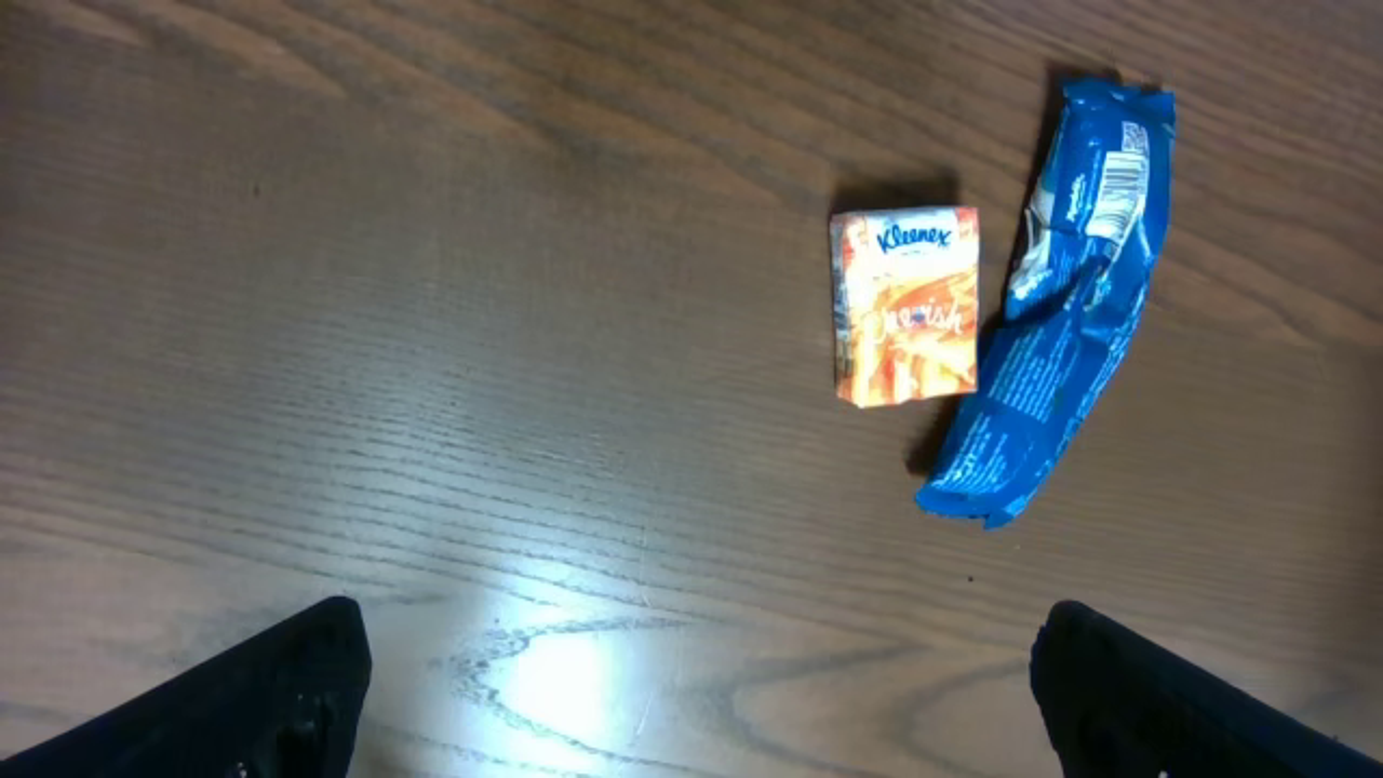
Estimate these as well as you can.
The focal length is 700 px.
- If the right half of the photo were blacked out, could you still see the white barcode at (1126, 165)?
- No
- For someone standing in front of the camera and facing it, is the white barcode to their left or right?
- Left
